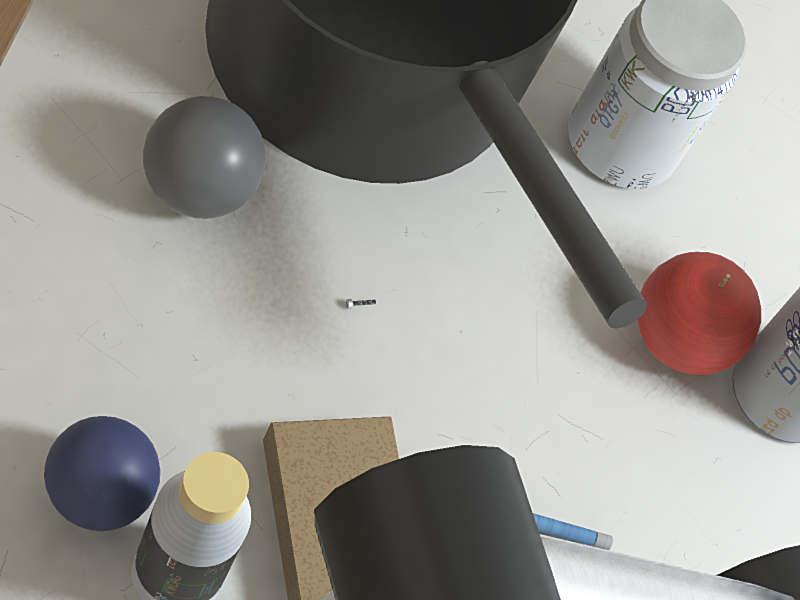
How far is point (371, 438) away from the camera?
39.95 inches

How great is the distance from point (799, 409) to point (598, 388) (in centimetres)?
11.1

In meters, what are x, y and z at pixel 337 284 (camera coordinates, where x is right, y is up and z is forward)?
(-0.035, 0.009, 1.083)

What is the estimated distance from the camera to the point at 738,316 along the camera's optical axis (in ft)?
3.505

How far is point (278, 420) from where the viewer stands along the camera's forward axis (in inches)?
40.64

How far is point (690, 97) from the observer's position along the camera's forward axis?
108.6 centimetres

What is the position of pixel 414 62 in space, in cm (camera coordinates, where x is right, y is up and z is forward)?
(0.9, 14.3, 117.0)

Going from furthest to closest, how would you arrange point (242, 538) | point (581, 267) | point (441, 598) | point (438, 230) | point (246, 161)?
point (438, 230)
point (246, 161)
point (581, 267)
point (242, 538)
point (441, 598)

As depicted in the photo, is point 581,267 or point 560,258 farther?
point 560,258

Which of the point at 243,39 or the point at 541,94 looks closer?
the point at 243,39

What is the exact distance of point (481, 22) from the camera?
1.199m

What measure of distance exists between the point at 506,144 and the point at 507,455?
392 mm

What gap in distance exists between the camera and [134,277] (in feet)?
3.453

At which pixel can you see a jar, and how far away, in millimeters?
(656, 89), 1084 millimeters

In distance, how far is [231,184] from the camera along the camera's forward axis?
1038 mm

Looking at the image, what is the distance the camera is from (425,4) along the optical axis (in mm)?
1194

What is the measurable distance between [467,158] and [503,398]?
6.01 inches

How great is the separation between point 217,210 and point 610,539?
27.5 cm
